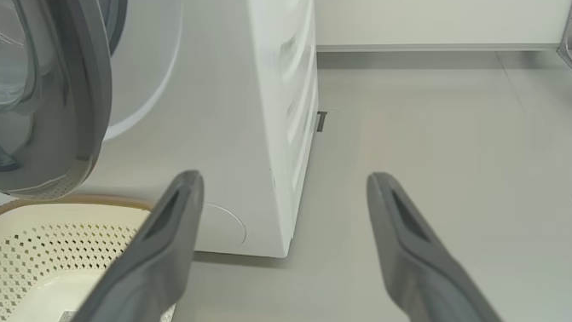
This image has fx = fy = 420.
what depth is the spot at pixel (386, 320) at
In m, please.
Roughly 0.543 metres.

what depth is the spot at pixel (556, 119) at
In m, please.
Roughly 0.850 metres.

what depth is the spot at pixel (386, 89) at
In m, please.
Roughly 0.973 metres.

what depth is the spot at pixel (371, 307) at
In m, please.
Roughly 0.559 metres.

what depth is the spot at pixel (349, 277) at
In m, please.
Roughly 0.596 metres.

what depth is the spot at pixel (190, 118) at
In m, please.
Roughly 0.449 metres.

